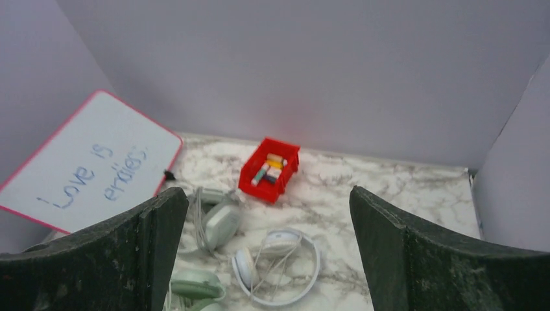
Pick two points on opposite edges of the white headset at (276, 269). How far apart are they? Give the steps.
True size ~ 19.5 cm
Opposite edges: (242, 289), (317, 247)
Apparent size = sqrt((317 - 242)**2 + (289 - 247)**2) = 86 px
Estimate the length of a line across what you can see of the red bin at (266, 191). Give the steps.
True size ~ 18.7 cm
Opposite edges: (253, 196), (285, 142)
Apparent size = sqrt((285 - 253)**2 + (196 - 142)**2) = 63 px
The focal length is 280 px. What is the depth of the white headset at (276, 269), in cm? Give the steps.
Depth = focal length * true size / apparent size = 280 * 19.5 / 86 = 63.5 cm
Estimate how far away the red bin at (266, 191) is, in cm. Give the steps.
Depth = focal length * true size / apparent size = 280 * 18.7 / 63 = 83.1 cm
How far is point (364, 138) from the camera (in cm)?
83.2
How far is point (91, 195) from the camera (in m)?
0.718
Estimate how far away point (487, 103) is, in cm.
65.0
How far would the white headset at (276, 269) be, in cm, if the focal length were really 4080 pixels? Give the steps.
Depth = focal length * true size / apparent size = 4080 * 19.5 / 86 = 925.1 cm
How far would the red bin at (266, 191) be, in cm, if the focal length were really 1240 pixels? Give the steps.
Depth = focal length * true size / apparent size = 1240 * 18.7 / 63 = 368.1 cm
